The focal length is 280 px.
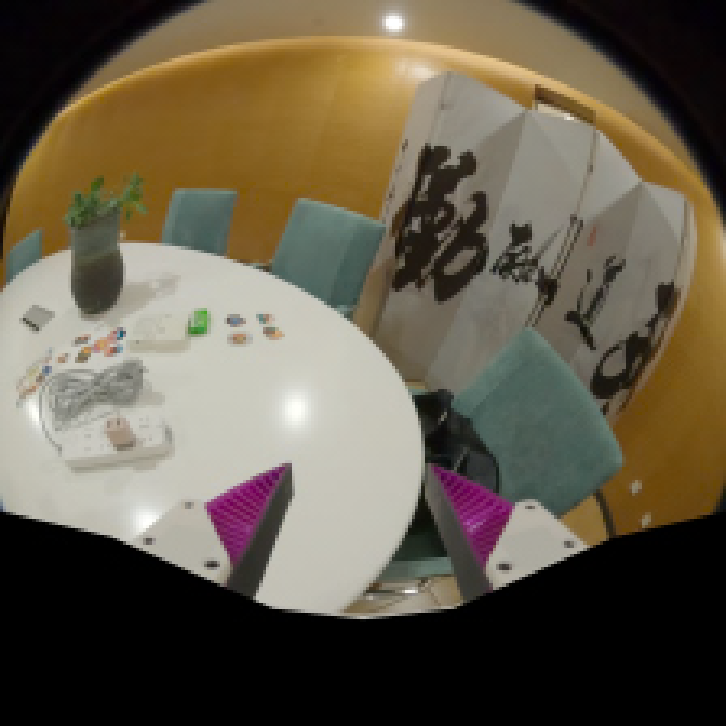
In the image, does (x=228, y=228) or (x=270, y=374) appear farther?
(x=228, y=228)

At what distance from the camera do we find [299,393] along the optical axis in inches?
20.75

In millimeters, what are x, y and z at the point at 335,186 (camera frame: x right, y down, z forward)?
(-238, -1494, 2075)

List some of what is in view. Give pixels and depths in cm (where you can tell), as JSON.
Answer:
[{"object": "orange wall", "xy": [244, 115]}, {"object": "white table", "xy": [309, 406], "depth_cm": 50.8}, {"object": "white tabletop", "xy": [293, 422], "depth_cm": 46.8}, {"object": "charger", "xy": [118, 432]}, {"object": "folding screen", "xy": [536, 277], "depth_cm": 99.7}]

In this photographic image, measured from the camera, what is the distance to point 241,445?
0.403 metres

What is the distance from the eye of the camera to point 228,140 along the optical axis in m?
1.753

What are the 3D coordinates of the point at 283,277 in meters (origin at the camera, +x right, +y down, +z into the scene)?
(-0.384, -0.409, 1.289)

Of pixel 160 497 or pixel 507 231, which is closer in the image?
pixel 160 497

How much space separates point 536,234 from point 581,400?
83.2cm

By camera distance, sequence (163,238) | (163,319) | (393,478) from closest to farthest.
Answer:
1. (393,478)
2. (163,319)
3. (163,238)

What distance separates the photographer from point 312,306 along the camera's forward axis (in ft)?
2.655

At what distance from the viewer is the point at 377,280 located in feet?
4.725

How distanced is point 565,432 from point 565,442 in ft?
0.072

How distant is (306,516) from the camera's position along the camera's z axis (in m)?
0.344

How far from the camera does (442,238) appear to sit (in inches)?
47.29

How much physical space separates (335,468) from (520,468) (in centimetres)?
42.0

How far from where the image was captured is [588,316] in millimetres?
1037

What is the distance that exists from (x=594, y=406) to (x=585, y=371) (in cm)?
89.2
